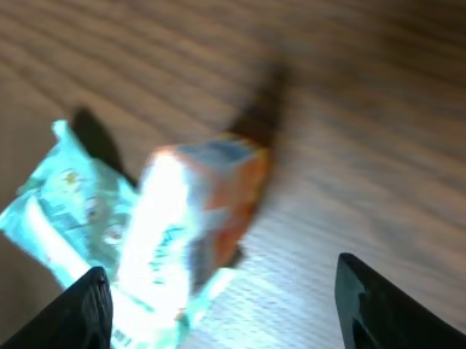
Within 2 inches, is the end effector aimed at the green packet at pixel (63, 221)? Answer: no
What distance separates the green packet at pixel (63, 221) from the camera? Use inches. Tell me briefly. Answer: About 7.7 inches.
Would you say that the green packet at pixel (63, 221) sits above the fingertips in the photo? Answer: Yes.
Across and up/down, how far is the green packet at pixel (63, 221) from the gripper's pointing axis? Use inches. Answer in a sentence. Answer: Go 2.9 inches left and 1.6 inches down.
